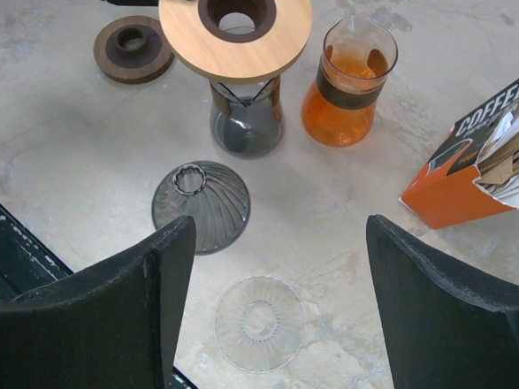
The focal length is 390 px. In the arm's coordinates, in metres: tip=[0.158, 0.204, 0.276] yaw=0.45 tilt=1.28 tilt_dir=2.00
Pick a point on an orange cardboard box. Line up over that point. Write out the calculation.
Orange cardboard box: at (445, 196)
Going straight down, the gripper lands at: (269, 295)
Error right in the image ≈ 0.169 m
Error up in the image ≈ 0.085 m
Image right, in the arm's axes = (cos(yaw), sin(yaw)) = (cos(0.45), sin(0.45)) = (0.900, 0.435)
Image up, in the arm's axes = (-sin(yaw), cos(yaw)) = (-0.435, 0.900)
Move = error right × image right + error up × image up = 0.169 × (0.900, 0.435) + 0.085 × (-0.435, 0.900) = (0.115, 0.150) m
Target = tip + move = (0.158, 0.204) + (0.115, 0.150) = (0.273, 0.354) m
Length of the move = √(0.115² + 0.150²) = 0.189 m
Lined up before moving (within 0.02 m)? 0.189 ≥ 0.02, so no
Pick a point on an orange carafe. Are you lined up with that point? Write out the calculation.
Orange carafe: at (359, 55)
Going straight down, the gripper lands at: (269, 295)
Error right in the image ≈ 0.092 m
Error up in the image ≈ 0.238 m
Image right, in the arm's axes = (cos(yaw), sin(yaw)) = (cos(0.45), sin(0.45)) = (0.900, 0.435)
Image up, in the arm's axes = (-sin(yaw), cos(yaw)) = (-0.435, 0.900)
Move = error right × image right + error up × image up = 0.092 × (0.900, 0.435) + 0.238 × (-0.435, 0.900) = (-0.021, 0.254) m
Target = tip + move = (0.158, 0.204) + (-0.021, 0.254) = (0.137, 0.458) m
Length of the move = √((-0.021)² + 0.254²) = 0.255 m
Lined up (within 0.02 m)? 0.255 ≥ 0.02, so no
